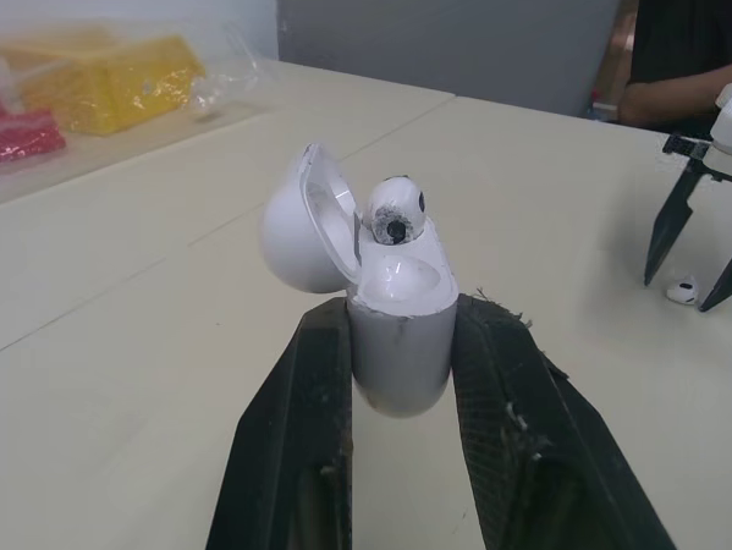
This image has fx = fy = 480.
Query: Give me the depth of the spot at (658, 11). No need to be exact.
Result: 35in
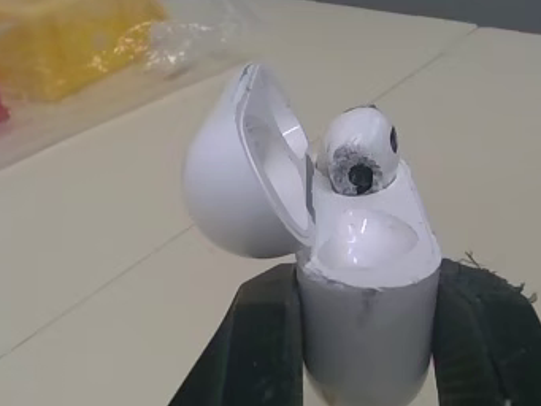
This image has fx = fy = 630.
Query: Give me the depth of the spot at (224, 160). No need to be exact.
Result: 3in
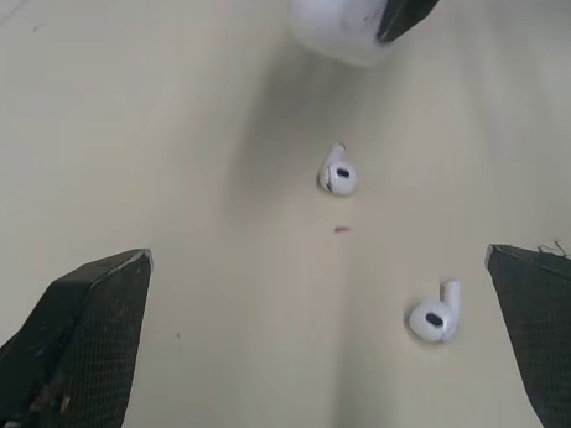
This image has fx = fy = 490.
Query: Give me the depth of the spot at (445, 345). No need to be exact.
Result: 7in
